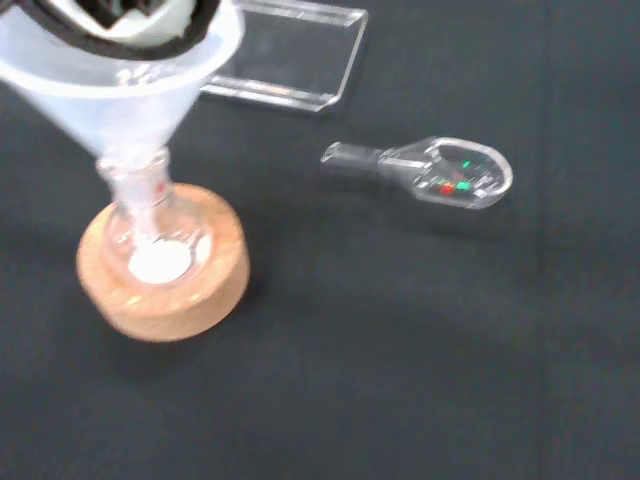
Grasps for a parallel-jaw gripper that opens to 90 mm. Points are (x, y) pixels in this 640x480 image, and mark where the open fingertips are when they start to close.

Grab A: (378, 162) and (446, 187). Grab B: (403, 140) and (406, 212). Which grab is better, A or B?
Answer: B

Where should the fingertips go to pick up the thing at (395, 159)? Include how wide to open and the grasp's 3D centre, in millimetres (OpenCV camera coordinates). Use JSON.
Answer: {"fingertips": [[410, 133], [417, 222]], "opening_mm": 68, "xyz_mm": [54, -38, 358]}

